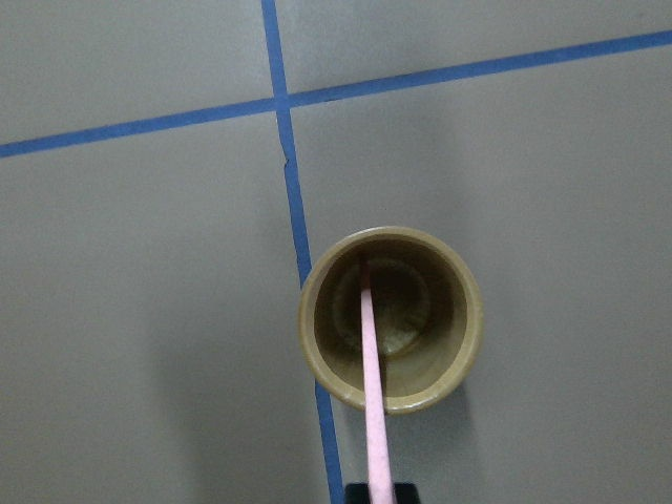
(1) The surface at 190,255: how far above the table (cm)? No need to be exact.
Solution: approximately 0 centimetres
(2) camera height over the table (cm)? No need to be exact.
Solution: approximately 34 centimetres
